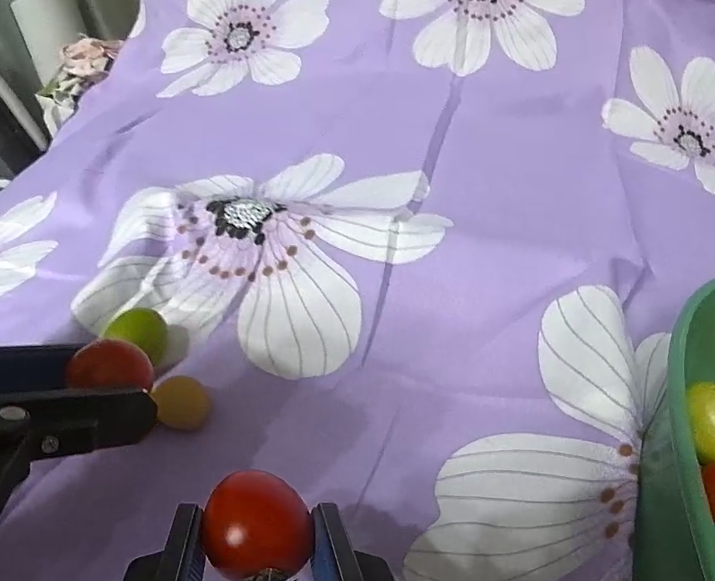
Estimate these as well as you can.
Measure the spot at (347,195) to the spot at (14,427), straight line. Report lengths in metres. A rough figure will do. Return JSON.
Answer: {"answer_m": 0.27}
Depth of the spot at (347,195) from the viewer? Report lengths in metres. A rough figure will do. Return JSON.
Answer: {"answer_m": 0.32}
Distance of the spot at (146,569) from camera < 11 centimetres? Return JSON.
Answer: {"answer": true}
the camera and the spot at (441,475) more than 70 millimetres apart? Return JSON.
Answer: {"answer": true}
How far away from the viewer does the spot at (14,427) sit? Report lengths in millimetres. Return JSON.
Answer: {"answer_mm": 79}
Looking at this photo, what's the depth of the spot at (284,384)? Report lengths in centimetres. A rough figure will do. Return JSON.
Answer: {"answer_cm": 21}
